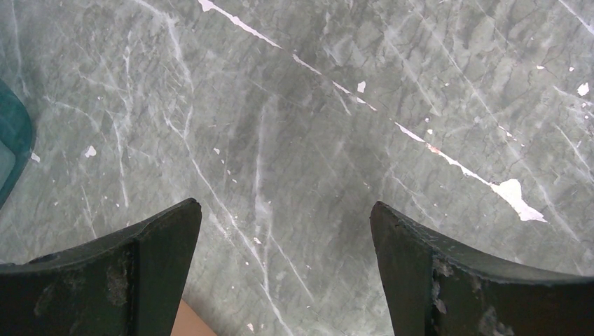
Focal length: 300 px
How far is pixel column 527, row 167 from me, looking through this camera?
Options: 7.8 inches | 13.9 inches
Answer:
7.8 inches
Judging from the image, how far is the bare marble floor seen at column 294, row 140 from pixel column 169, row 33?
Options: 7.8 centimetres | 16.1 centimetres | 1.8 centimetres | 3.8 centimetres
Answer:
16.1 centimetres
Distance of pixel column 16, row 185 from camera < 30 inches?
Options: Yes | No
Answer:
Yes
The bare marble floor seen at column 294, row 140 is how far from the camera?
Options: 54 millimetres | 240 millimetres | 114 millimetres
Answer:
240 millimetres
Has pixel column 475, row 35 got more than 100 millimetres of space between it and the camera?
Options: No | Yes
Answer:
Yes
